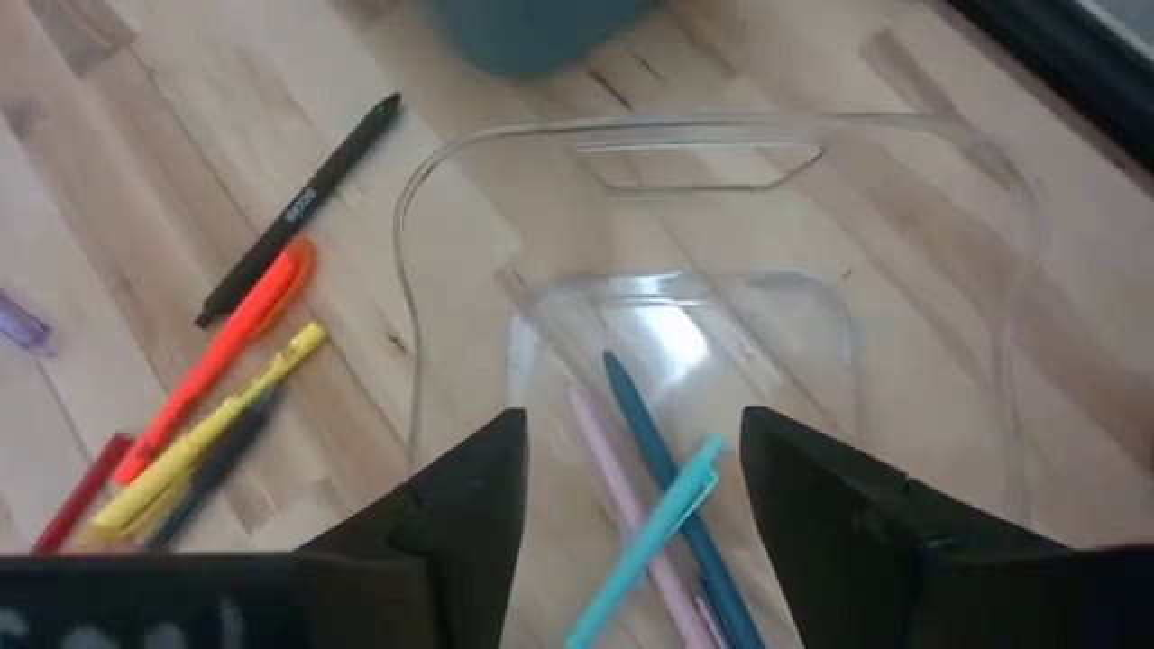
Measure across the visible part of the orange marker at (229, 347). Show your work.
True size ≈ 13.5 cm
Edge pixels: (121, 484), (311, 246)
Size in the image = √((311 - 121)² + (484 - 246)²) = 305 px
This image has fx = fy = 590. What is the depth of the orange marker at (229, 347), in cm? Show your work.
Depth = focal length × true size / size in the image = 590 × 13.5 / 305 = 26.1 cm
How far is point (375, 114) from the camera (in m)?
0.28
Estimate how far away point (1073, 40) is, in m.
0.25
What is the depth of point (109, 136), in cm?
30.4
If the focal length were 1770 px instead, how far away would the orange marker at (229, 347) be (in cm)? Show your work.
Depth = focal length × true size / size in the image = 1770 × 13.5 / 305 = 78.3 cm
